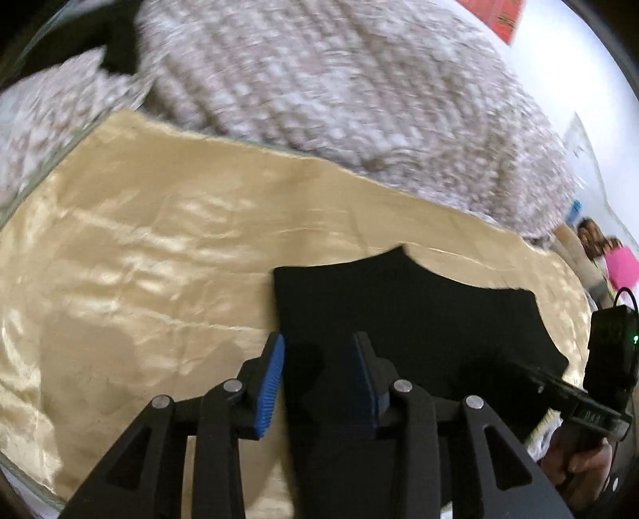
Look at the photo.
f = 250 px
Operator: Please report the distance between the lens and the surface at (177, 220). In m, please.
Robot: Somewhere near 0.203 m.
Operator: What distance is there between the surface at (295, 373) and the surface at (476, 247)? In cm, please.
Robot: 41.6 cm or so.
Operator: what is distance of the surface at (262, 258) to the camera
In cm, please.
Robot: 21.7 cm or so.
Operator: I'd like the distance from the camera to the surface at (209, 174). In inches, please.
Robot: That's 10.3 in.
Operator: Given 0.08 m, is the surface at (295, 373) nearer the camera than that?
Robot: No
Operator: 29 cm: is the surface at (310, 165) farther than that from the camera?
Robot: Yes
